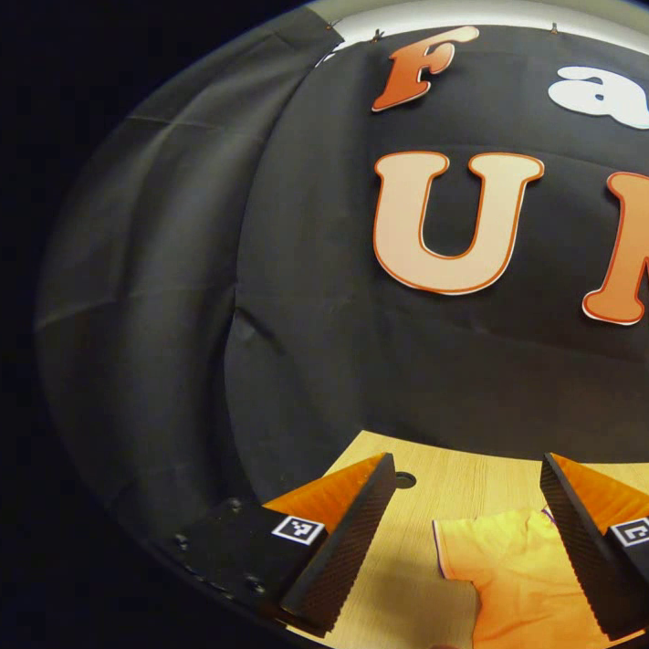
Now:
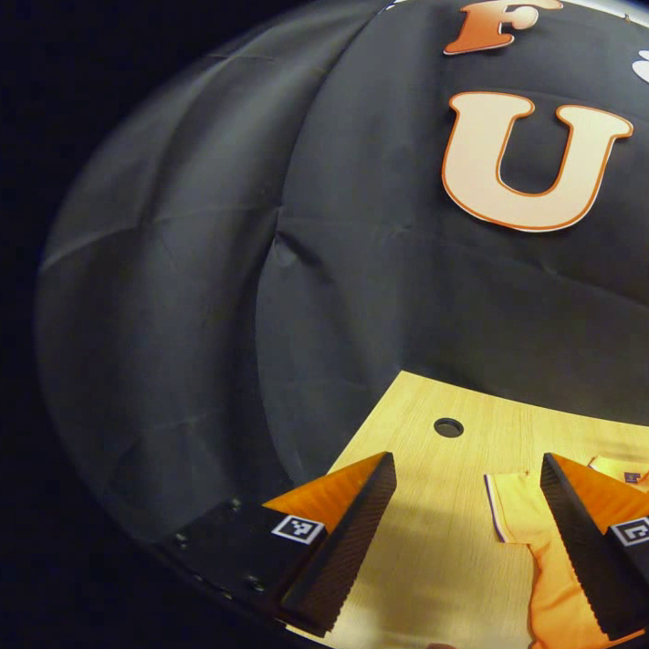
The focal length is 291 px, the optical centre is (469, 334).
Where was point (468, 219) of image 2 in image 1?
[400, 287]
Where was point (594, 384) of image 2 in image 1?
[546, 431]
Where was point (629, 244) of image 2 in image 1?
[554, 292]
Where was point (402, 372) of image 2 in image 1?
[362, 432]
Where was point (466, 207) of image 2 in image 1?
[397, 276]
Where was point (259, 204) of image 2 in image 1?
[219, 282]
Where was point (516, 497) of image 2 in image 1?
[461, 539]
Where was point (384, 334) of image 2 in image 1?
[340, 399]
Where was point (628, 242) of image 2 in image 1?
[552, 290]
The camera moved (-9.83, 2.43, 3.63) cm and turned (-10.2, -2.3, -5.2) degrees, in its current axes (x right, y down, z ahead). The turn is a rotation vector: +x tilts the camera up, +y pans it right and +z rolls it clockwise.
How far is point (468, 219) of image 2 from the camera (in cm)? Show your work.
Same point in image 1: (400, 287)
Lens distortion: too large to triangulate
Depth ≈ 48.8 cm
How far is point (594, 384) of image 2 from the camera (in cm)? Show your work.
Same point in image 1: (546, 431)
Lens distortion: too large to triangulate
Depth ≈ 59.1 cm
